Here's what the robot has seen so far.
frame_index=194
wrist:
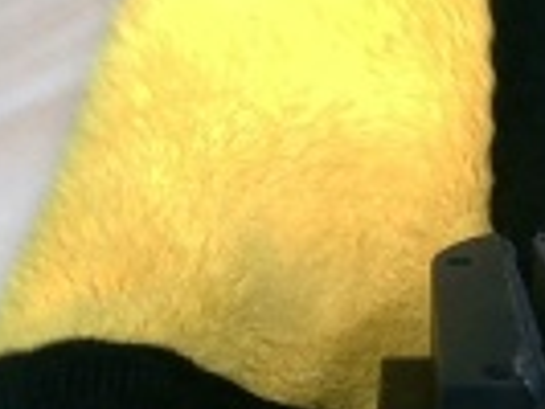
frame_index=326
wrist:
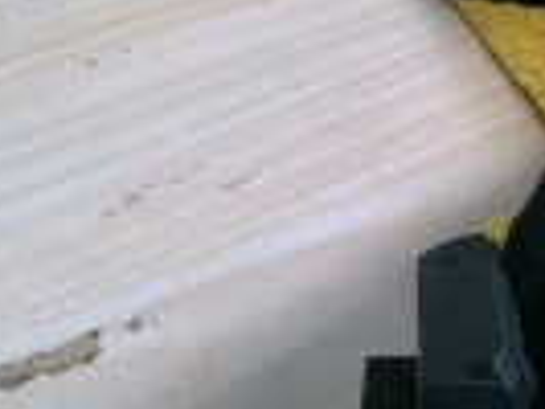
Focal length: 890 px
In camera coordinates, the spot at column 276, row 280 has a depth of sixteen centimetres.
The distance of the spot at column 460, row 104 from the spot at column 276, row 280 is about six centimetres.
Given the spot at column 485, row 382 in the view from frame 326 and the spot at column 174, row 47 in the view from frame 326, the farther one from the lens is the spot at column 174, row 47 in the view from frame 326.
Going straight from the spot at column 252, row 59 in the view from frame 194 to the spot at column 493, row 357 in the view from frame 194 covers seven centimetres.
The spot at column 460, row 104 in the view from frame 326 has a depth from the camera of nineteen centimetres.
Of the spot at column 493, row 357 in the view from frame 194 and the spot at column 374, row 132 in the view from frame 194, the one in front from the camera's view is the spot at column 493, row 357 in the view from frame 194.
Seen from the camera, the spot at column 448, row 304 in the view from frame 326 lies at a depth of nine centimetres.
